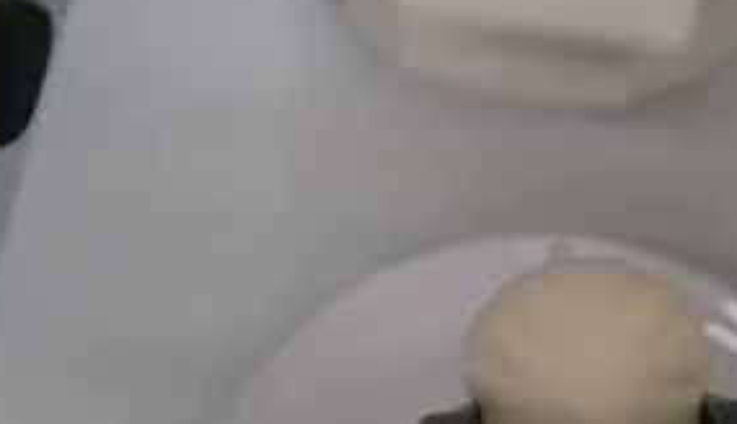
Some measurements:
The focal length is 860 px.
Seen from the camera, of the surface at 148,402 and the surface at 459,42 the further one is the surface at 148,402.
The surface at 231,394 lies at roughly 40.6 cm from the camera.
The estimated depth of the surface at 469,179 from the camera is 41.7 cm.
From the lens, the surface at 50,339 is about 42.1 cm away.
